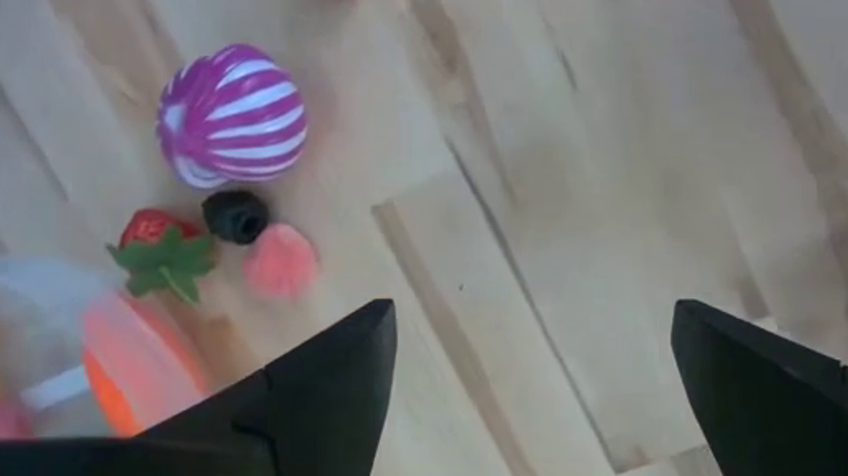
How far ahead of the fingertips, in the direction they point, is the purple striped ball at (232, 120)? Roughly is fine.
Around 4 in.
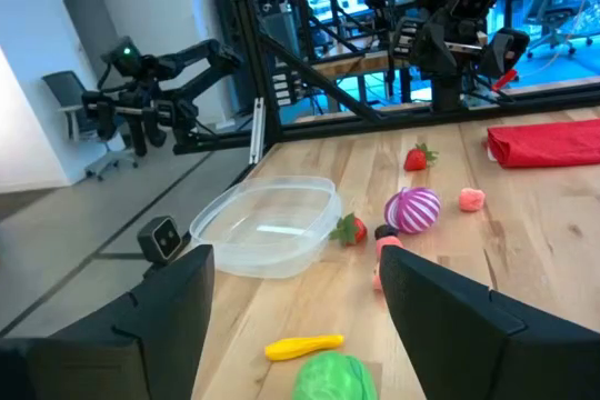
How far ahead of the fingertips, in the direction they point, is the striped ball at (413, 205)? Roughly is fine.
Around 11 in.
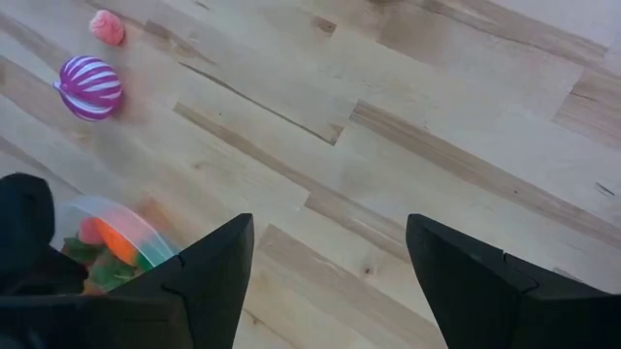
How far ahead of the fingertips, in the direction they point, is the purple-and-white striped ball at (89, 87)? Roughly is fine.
Around 8 in.
